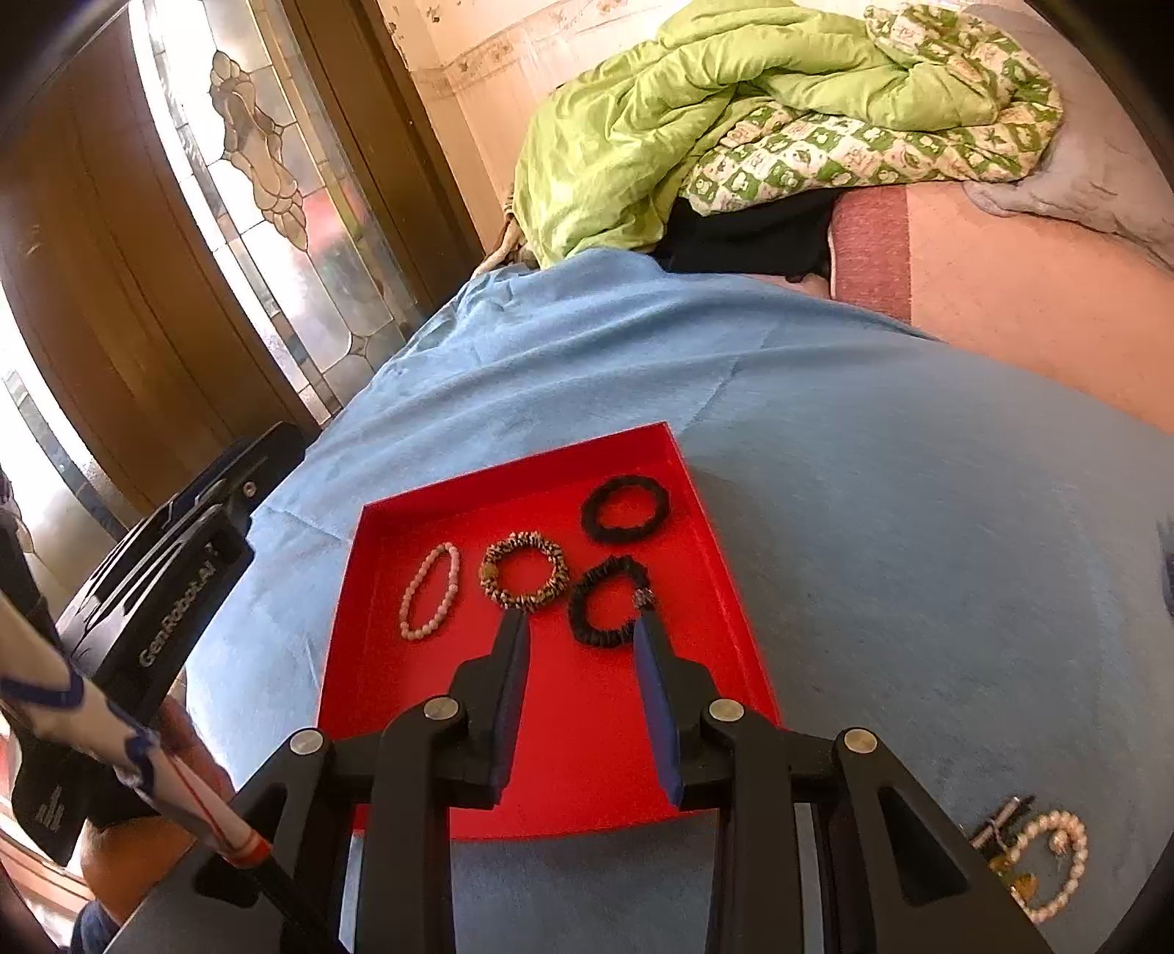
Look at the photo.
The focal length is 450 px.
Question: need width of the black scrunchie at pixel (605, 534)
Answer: About 2.3 inches

